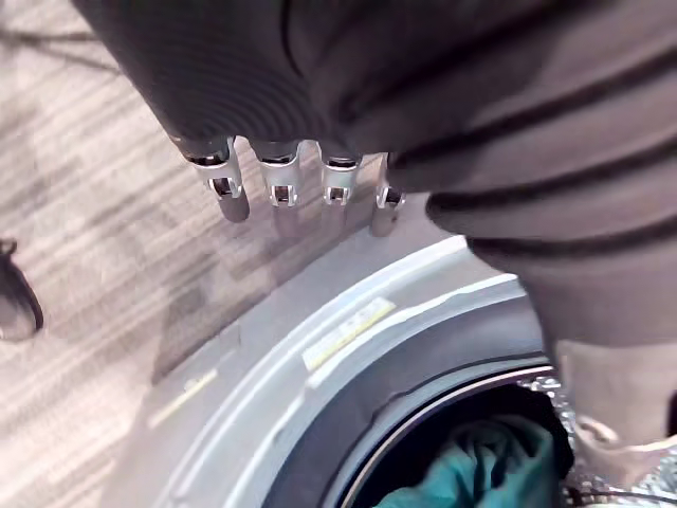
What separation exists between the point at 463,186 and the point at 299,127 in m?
0.051

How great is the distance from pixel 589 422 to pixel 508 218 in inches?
2.86

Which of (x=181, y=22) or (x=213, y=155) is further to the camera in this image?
(x=213, y=155)

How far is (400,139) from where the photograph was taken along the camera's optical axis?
6.7 cm

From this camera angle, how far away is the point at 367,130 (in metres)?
0.072

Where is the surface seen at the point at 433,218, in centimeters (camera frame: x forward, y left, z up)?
(7.9, -2.1, 1.1)

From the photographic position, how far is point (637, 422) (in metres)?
0.089

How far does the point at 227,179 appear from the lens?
0.149 meters

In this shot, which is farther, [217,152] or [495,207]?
[217,152]

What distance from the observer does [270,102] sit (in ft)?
0.268

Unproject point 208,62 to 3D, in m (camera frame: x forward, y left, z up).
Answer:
(0.072, 0.031, 0.045)

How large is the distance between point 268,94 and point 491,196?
5.8cm

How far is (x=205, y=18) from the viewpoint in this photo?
0.063 m

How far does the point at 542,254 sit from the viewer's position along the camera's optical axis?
65 millimetres

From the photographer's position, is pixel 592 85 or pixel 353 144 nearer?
pixel 592 85

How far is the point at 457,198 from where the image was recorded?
70 millimetres

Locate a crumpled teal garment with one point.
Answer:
(481, 467)

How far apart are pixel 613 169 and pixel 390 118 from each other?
0.039 m
